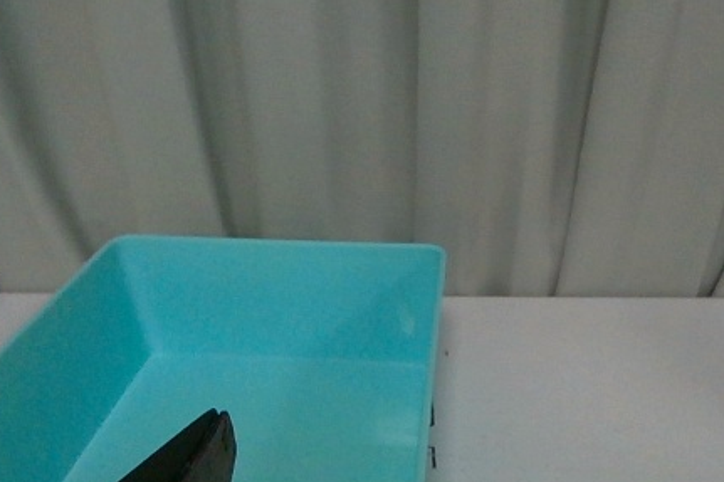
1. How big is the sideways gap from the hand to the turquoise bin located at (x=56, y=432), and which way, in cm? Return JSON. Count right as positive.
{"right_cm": -24}
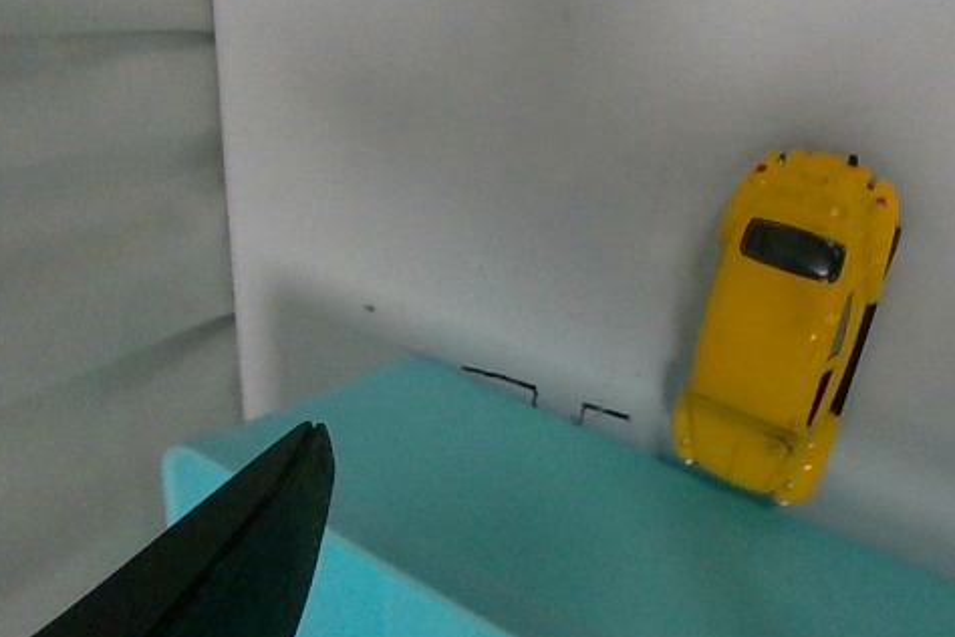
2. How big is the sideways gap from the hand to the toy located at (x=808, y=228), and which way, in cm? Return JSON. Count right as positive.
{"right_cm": 5}
